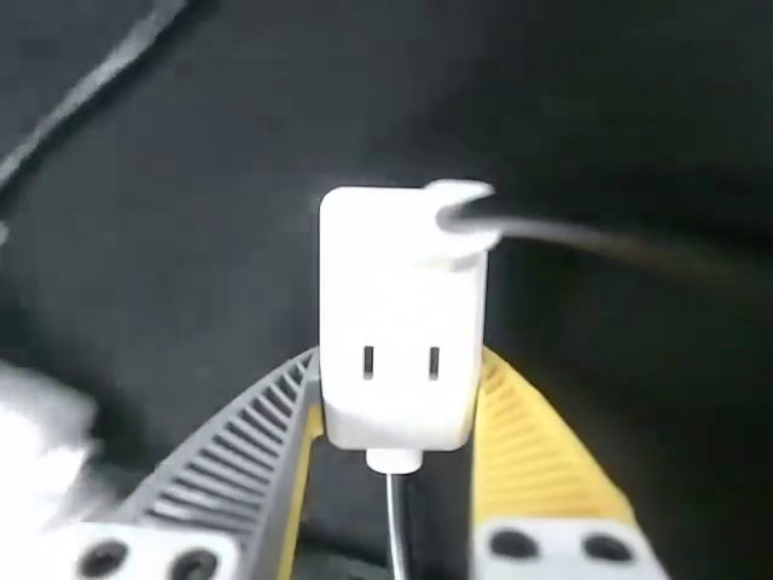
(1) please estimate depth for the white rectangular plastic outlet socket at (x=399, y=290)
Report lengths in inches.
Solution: 4.2 in
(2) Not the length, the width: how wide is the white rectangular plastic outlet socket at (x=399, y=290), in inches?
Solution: 1.3 in
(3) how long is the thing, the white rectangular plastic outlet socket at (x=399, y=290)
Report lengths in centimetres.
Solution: 5.4 cm
